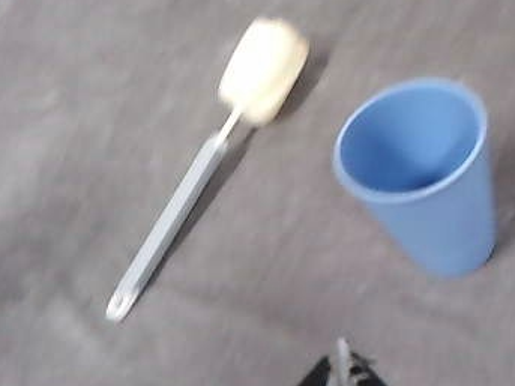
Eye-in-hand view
What's the range from the camera to the grey handle?
(A) 25.1 cm
(B) 52.3 cm
(C) 108.9 cm
Answer: B
Planning a pinch grasp: is the ribbed light-blue plastic cup narrower than the 4 cm finger gap?
(A) No
(B) Yes
Answer: A
Range to the ribbed light-blue plastic cup?
(A) 20.0 cm
(B) 41.0 cm
Answer: B
